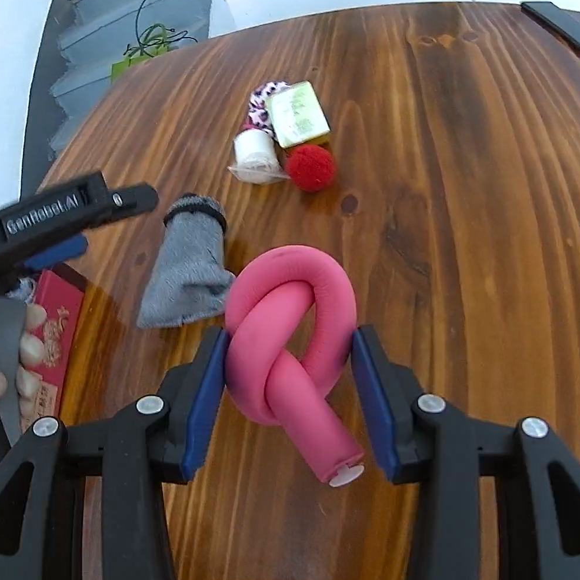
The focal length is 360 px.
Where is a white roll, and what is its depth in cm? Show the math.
Position in the image: (255, 151)
Edges: (242, 132), (262, 184)
Span in pixels = √((262 − 242)² + (184 − 132)²) = 56 px
Actual span ≈ 5.4 cm
Depth = focal length × actual span / span in pixels = 360 × 5.4 / 56 = 34.7 cm
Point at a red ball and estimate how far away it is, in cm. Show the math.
Position in the image: (311, 169)
Edges: (285, 168), (335, 168)
Span in pixels = 335 − 285 = 50 px
Actual span ≈ 4.3 cm
Depth = focal length × actual span / span in pixels = 360 × 4.3 / 50 = 31.0 cm
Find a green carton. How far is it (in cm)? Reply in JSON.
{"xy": [299, 116], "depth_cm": 30.6}
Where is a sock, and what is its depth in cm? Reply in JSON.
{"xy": [187, 275], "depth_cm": 25.8}
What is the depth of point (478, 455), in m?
0.063
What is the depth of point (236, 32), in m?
0.595
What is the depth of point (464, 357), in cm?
20.5
